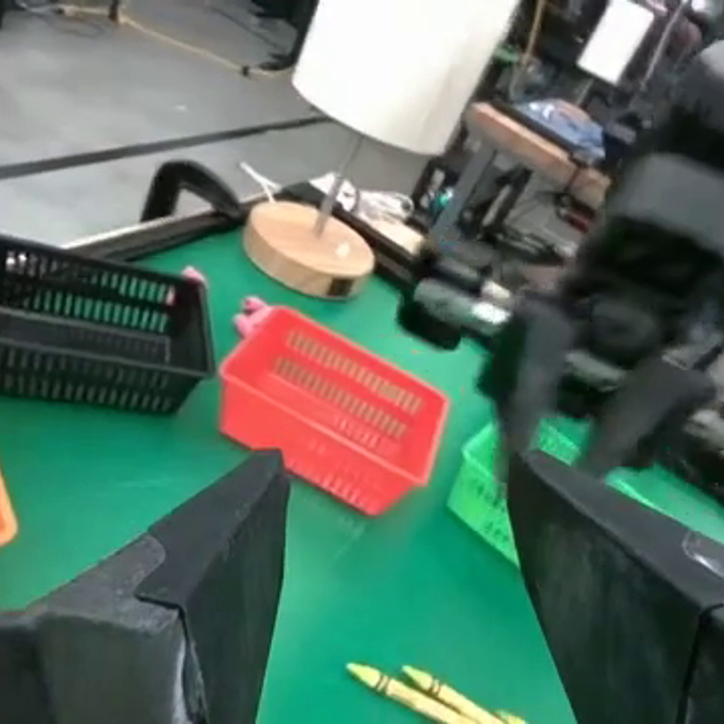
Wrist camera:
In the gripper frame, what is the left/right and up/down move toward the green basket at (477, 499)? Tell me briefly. Go 3.6 inches right and 7.7 inches down.
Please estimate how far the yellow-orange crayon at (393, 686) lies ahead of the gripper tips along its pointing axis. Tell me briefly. Estimated 7.0 inches.
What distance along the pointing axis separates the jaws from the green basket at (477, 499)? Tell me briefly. Roughly 12.4 inches.
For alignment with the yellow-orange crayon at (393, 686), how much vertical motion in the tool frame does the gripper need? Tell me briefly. 9.0 inches down relative to the gripper axis.
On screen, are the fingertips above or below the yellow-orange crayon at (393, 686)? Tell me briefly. The fingertips appear above the yellow-orange crayon at (393, 686) in the camera image.
